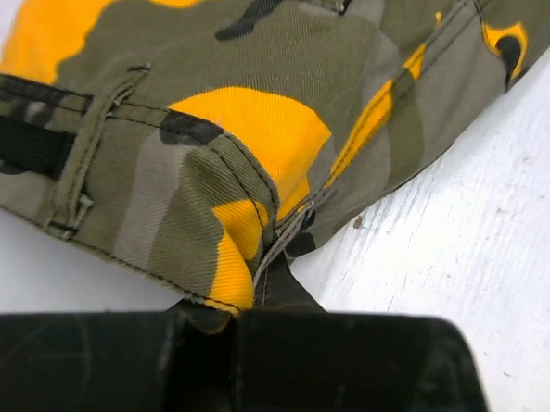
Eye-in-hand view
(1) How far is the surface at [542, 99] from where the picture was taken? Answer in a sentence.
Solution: In camera coordinates, the surface at [542, 99] has a depth of 208 millimeters.
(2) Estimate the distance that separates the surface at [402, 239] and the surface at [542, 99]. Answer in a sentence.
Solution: Measured in 3D, the distance from the surface at [402, 239] to the surface at [542, 99] is 120 millimeters.
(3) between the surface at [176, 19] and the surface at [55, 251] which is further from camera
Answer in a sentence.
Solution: For the surface at [176, 19] versus the surface at [55, 251], the deeper object is the surface at [55, 251].
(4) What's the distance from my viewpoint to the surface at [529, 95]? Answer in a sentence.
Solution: The distance from the camera to the surface at [529, 95] is 207 millimeters.
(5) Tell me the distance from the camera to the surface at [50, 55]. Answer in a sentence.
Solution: The distance between the lens and the surface at [50, 55] is 140 millimeters.
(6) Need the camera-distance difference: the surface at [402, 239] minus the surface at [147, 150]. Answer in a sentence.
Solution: Along the optical axis, the surface at [402, 239] is offset behind the surface at [147, 150] by 90 millimeters.
